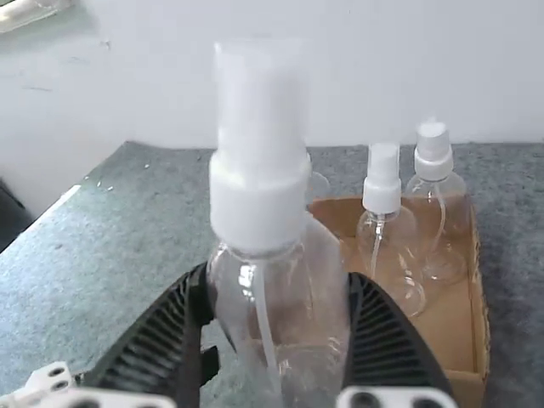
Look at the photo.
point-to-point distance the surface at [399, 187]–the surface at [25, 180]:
112.2 cm.
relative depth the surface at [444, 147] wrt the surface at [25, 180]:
-81.8 cm.
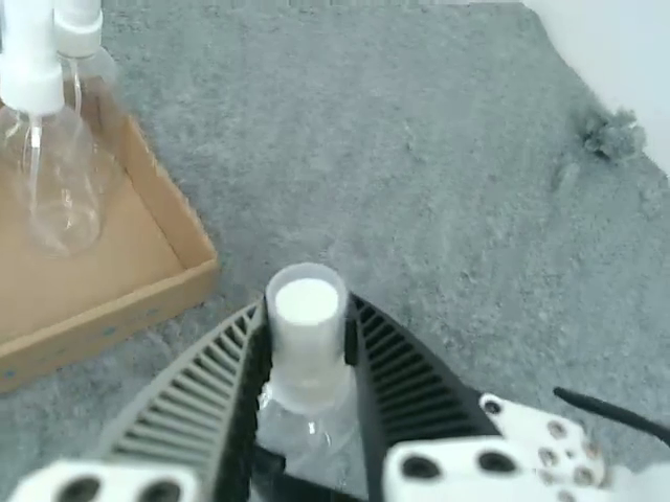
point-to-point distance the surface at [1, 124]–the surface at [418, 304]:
26.9 cm.
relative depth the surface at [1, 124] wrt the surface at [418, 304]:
-14.4 cm.
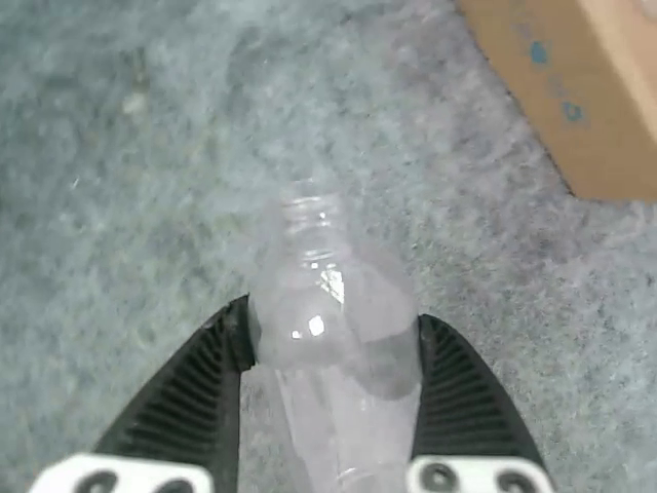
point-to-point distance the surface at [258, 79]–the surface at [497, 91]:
9.4 cm.
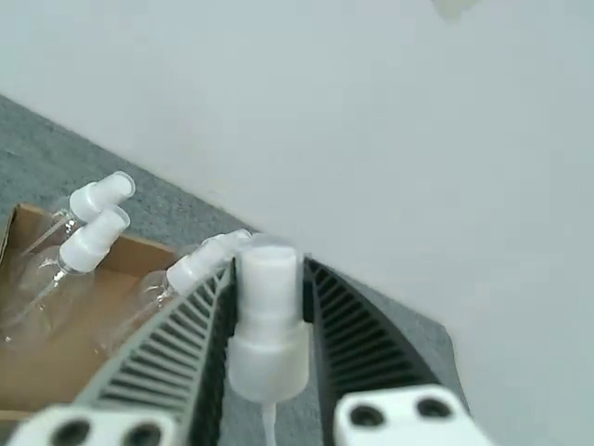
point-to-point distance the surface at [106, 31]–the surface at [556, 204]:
59.8 cm.
